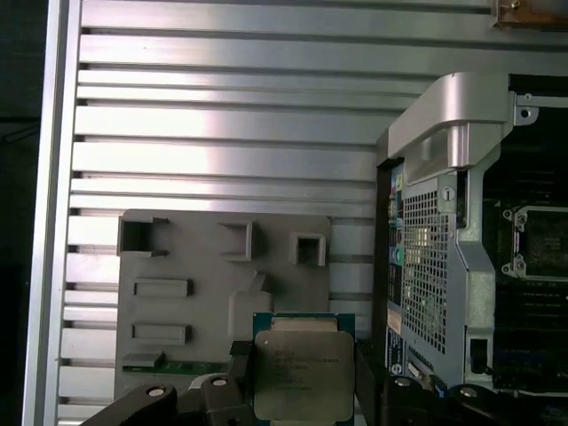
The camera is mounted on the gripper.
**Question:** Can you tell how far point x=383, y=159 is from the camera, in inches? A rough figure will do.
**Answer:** 13in

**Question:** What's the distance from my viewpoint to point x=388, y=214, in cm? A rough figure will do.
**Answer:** 35cm

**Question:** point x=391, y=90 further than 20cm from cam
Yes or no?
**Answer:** Yes

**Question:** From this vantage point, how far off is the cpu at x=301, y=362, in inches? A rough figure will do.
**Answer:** 6in

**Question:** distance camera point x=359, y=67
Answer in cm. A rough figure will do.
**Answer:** 38cm

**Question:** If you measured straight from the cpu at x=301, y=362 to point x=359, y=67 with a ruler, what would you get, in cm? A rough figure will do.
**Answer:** 33cm

